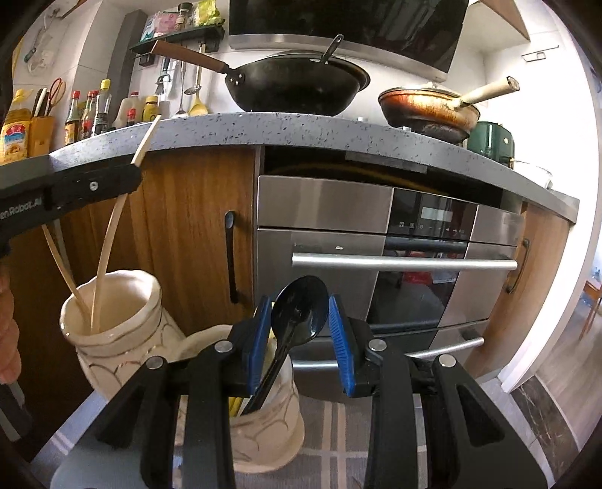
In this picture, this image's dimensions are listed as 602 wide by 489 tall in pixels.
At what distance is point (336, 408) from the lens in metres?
0.200

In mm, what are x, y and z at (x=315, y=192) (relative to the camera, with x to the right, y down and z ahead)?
(24, -76, 317)

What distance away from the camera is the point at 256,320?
0.098 m

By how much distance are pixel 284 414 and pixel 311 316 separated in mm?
66

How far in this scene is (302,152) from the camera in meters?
0.351

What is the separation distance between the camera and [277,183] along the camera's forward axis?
0.310m

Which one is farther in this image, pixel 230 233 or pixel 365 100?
pixel 365 100

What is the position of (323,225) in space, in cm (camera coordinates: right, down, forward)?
(3.6, -3.1, 33.6)

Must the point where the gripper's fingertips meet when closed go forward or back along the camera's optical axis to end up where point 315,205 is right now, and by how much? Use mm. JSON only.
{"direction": "forward", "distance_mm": 195}

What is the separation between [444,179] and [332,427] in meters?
0.483

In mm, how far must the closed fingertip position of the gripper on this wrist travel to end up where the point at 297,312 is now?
8

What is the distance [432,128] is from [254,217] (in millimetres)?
511

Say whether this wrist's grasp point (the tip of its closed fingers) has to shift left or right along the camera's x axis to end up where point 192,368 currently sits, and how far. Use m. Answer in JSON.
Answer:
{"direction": "left", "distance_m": 0.037}

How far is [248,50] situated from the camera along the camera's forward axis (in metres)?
0.644

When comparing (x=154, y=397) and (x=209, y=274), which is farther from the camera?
(x=209, y=274)

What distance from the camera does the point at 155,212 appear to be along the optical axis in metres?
0.313

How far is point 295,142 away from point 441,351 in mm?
496

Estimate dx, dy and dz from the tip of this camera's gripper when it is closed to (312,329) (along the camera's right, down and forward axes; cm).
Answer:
(0.7, 1.4, 0.4)

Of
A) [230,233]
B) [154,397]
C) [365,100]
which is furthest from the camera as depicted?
[365,100]

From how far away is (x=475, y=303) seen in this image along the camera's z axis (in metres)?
0.417

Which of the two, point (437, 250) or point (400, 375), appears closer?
point (400, 375)

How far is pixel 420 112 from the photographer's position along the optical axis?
0.452 m

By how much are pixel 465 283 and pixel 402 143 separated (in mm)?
330

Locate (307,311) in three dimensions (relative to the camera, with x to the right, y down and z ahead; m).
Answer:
(0.006, 0.039, 0.137)

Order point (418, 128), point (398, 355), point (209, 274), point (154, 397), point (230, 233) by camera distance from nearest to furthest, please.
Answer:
1. point (154, 397)
2. point (398, 355)
3. point (230, 233)
4. point (209, 274)
5. point (418, 128)

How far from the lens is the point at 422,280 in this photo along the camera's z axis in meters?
0.383

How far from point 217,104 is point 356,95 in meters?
0.537
